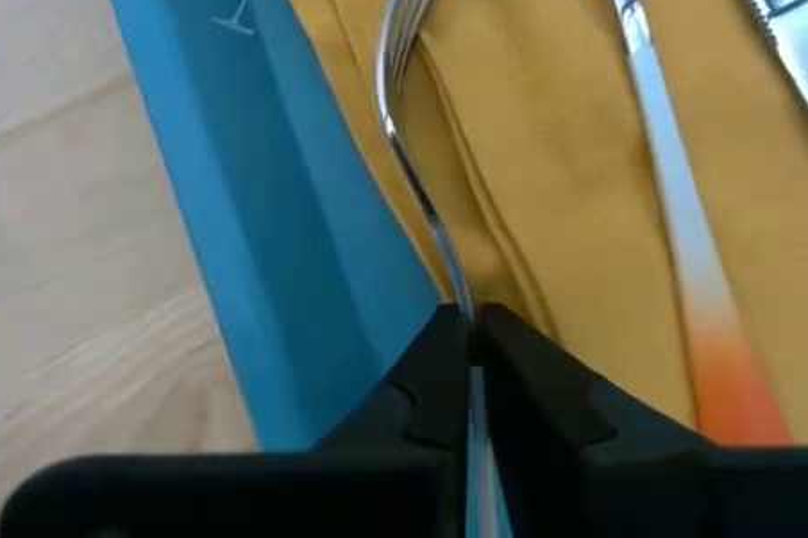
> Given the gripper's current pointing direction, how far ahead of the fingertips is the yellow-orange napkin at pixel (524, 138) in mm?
The yellow-orange napkin: 8 mm.
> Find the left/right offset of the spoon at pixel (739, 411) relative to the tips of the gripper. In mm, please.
Looks like 49 mm right.
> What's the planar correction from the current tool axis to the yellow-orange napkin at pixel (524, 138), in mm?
You'd move 10 mm right and 34 mm up.
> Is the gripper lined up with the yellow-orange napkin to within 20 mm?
no
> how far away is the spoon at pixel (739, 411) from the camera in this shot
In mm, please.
Close to 104 mm.
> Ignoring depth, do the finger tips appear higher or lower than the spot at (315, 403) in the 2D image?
In the 2D image, the finger tips appear higher than the spot at (315, 403).
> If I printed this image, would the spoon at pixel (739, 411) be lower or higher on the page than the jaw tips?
The spoon at pixel (739, 411) is lower in the image.
